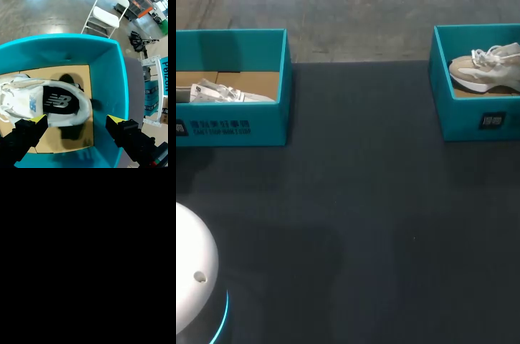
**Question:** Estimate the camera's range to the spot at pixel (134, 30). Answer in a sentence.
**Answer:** Looking through the camera, the spot at pixel (134, 30) is about 1657 mm away.

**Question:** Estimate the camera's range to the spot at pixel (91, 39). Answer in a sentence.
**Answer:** Looking through the camera, the spot at pixel (91, 39) is about 105 mm away.

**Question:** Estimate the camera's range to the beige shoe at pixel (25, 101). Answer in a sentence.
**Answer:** Looking through the camera, the beige shoe at pixel (25, 101) is about 109 mm away.

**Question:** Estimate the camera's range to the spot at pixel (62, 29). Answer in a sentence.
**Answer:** Looking through the camera, the spot at pixel (62, 29) is about 1026 mm away.

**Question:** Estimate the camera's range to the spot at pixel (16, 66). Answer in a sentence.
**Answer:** Looking through the camera, the spot at pixel (16, 66) is about 142 mm away.

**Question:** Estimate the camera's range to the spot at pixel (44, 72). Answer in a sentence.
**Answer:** Looking through the camera, the spot at pixel (44, 72) is about 204 mm away.

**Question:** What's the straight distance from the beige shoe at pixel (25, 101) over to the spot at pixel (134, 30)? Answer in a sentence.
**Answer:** The vector from the beige shoe at pixel (25, 101) to the spot at pixel (134, 30) has a length of 2722 mm.

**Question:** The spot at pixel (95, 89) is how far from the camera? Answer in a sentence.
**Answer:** The depth at the spot at pixel (95, 89) is 216 mm.

